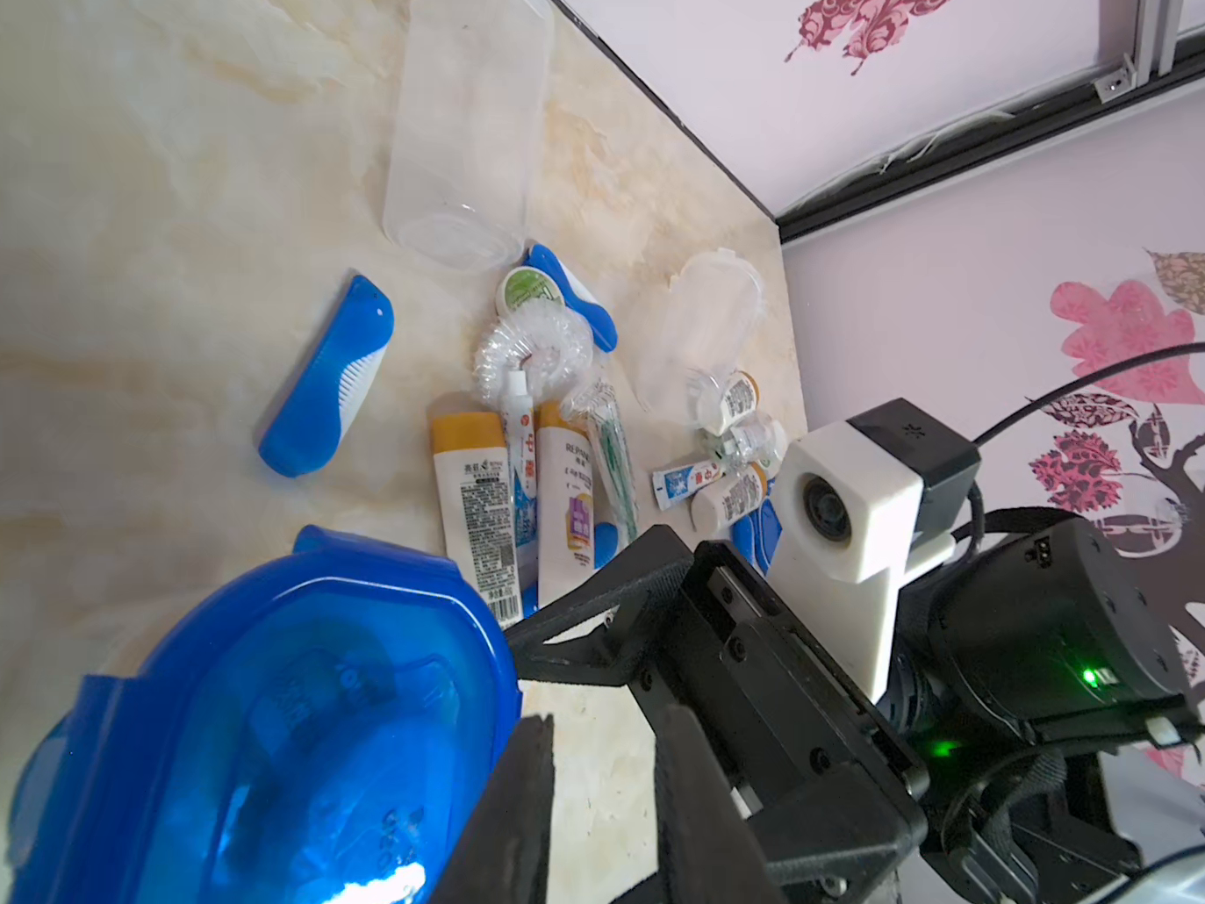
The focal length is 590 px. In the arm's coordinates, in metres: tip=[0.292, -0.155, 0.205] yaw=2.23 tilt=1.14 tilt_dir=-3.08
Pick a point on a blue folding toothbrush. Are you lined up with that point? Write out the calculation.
Blue folding toothbrush: at (325, 379)
Where the gripper would land if lowered straight down: (428, 730)
Offset right in the image ≈ 0.024 m, ignoring height (the point only appears left of the landing spot because of the viewpoint)
Offset up in the image ≈ 0.124 m
Image right, in the arm's axes = (cos(yaw), sin(yaw)) = (cos(2.23), sin(2.23)) = (-0.612, 0.790)
Image up, in the arm's axes = (-sin(yaw), cos(yaw)) = (-0.790, -0.612)
Move = offset right * image right + offset up * image up = 0.024 * (-0.612, 0.790) + 0.124 * (-0.790, -0.612) = (-0.113, -0.057) m
Goal = tip + move = (0.292, -0.155) + (-0.113, -0.057) = (0.179, -0.212) m
Length of the move = sqrt((-0.113)^2 + (-0.057)^2) = 0.127 m
Lined up (within 0.02 m)? 0.127 >= 0.02, so no
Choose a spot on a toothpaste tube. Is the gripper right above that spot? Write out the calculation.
Toothpaste tube: at (679, 484)
Where the gripper would land if lowered straight down: (428, 730)
Offset right in the image ≈ 0.324 m
Offset up in the image ≈ 0.142 m
Image right, in the arm's axes = (cos(yaw), sin(yaw)) = (cos(2.23), sin(2.23)) = (-0.612, 0.790)
Image up, in the arm's axes = (-sin(yaw), cos(yaw)) = (-0.790, -0.612)
Move = offset right * image right + offset up * image up = 0.324 * (-0.612, 0.790) + 0.142 * (-0.790, -0.612) = (-0.310, 0.169) m
Goal = tip + move = (0.292, -0.155) + (-0.310, 0.169) = (-0.018, 0.014) m
Length of the move = sqrt((-0.310)^2 + 0.169^2) = 0.353 m
Lined up (within 0.02 m)? 0.353 >= 0.02, so no
